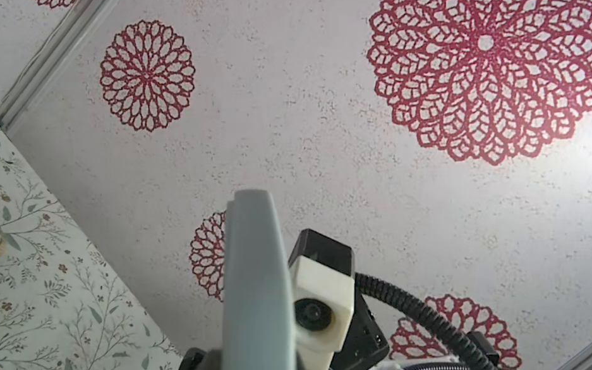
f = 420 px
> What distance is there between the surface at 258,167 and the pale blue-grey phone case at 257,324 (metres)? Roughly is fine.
Around 0.75m.
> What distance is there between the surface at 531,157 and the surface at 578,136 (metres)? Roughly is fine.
Around 0.08m.
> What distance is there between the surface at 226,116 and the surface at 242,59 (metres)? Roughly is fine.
Around 0.11m.
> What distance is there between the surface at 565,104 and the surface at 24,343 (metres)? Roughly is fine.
Around 0.88m.
